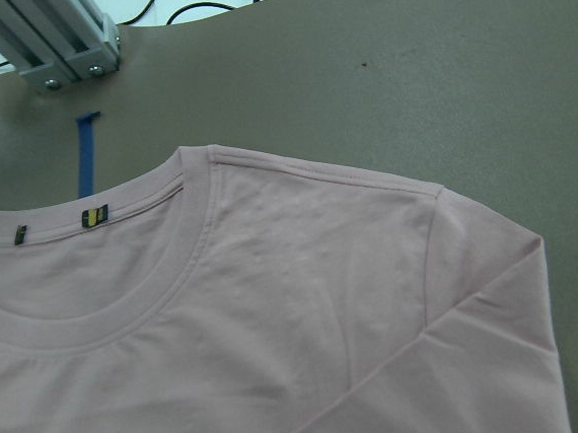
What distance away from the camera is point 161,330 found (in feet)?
0.812

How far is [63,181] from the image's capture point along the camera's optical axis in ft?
0.979

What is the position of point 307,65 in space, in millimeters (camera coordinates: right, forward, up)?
(12, 296, 96)

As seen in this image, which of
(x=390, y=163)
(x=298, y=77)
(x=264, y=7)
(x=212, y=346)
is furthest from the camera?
(x=264, y=7)

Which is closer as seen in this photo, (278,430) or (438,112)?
(278,430)

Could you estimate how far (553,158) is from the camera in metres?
0.243

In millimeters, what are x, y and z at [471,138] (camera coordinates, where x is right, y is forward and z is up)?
(99, 257, 43)

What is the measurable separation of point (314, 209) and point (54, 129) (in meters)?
0.192

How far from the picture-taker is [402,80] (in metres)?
0.279

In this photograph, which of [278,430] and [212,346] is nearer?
[278,430]

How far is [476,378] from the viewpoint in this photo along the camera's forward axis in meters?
0.211

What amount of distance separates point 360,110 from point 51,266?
0.205 m

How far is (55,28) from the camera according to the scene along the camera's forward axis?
28.1 centimetres

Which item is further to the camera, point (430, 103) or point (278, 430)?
point (430, 103)

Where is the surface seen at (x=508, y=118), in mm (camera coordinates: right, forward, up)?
(120, 257, 54)

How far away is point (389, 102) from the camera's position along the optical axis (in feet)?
0.901

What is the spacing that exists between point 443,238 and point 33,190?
25.2 cm

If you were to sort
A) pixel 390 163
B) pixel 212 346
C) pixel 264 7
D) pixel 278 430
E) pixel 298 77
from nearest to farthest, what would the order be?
pixel 278 430 → pixel 212 346 → pixel 390 163 → pixel 298 77 → pixel 264 7

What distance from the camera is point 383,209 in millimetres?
250

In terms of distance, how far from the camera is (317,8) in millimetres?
312

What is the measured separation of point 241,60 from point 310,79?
2.01 inches

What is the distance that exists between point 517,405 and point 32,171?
0.306m

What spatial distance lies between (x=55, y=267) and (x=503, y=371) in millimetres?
244
